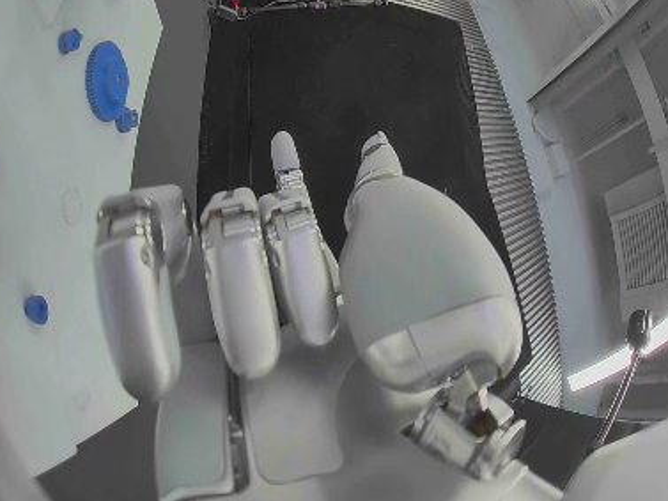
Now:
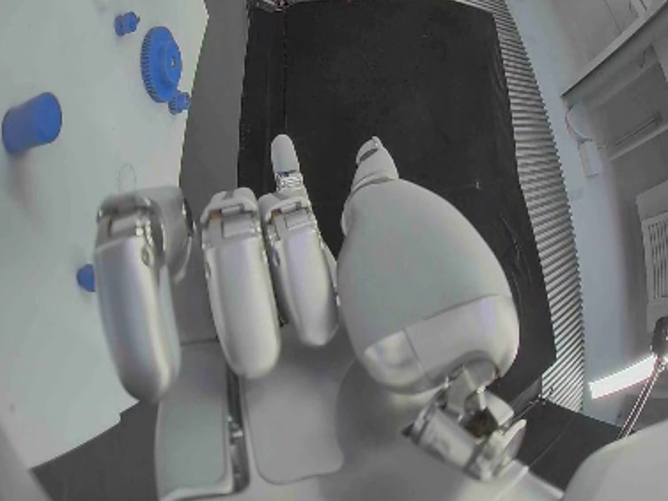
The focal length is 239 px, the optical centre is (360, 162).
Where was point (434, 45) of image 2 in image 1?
[400, 53]
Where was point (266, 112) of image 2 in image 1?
[229, 124]
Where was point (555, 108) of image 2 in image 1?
[521, 113]
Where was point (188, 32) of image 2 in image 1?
[137, 46]
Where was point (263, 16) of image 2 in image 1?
[225, 26]
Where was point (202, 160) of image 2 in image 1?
[156, 179]
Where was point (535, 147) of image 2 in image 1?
[503, 152]
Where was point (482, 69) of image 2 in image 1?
[449, 77]
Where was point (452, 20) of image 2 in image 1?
[418, 29]
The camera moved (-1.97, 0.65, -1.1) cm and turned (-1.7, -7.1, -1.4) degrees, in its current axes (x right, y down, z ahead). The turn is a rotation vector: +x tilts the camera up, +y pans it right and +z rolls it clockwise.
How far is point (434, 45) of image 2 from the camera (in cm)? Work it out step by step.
Match in image 1: (400, 53)
Lens distortion: too large to triangulate
Depth ≈ 115.4 cm
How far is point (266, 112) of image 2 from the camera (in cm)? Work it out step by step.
Match in image 1: (229, 124)
Lens distortion: too large to triangulate
Depth ≈ 85.4 cm
